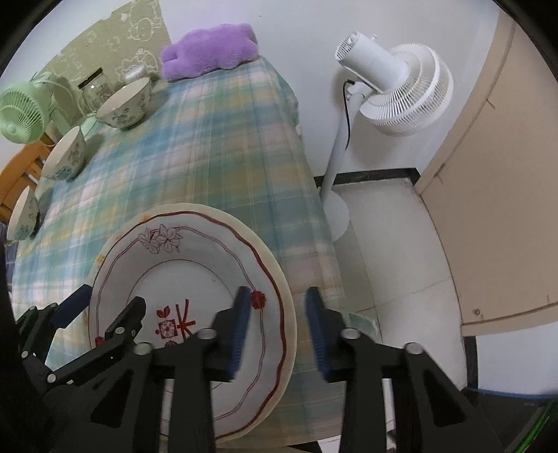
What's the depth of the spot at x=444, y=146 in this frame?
Around 70.9 cm.

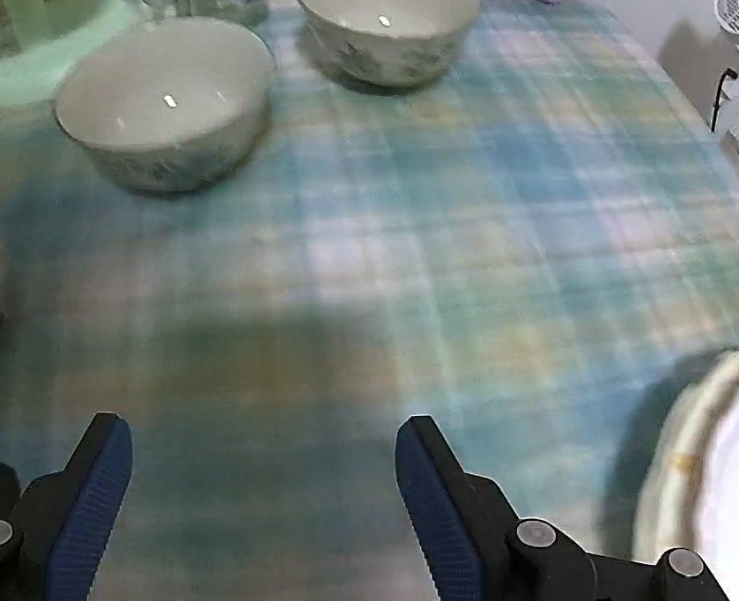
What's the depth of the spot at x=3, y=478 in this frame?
Around 11.3 cm.

